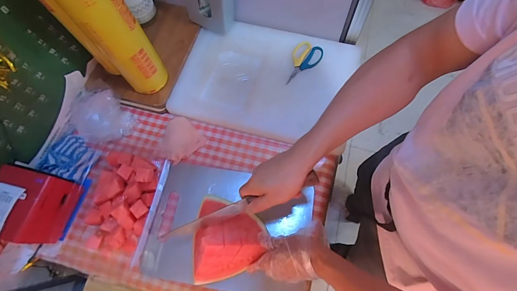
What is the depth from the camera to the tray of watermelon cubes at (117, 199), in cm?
59.7
